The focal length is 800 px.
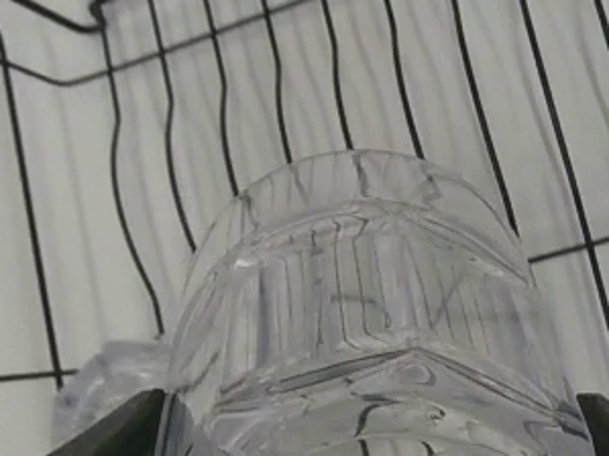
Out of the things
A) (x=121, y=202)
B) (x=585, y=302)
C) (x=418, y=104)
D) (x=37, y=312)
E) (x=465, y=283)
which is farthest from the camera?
(x=37, y=312)

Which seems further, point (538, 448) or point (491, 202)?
point (491, 202)

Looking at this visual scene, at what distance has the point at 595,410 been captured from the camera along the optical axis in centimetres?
12.5

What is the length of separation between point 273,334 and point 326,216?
0.105 feet

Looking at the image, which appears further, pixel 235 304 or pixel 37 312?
pixel 37 312

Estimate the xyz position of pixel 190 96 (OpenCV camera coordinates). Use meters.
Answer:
(-0.052, -0.060, 0.386)

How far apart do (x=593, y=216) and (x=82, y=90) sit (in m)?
0.25

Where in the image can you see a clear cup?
(357,316)

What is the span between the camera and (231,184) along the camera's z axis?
0.35 metres

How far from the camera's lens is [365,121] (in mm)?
349

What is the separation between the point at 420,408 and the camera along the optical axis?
106mm

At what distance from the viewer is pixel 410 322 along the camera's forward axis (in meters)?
0.12

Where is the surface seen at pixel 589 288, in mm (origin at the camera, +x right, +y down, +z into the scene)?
(112, 23, 303)

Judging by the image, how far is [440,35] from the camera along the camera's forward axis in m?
0.34

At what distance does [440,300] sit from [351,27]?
256 mm

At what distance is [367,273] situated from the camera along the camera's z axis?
12.5 cm

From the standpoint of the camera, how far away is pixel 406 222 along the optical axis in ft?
0.46

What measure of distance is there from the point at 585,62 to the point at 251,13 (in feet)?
0.50
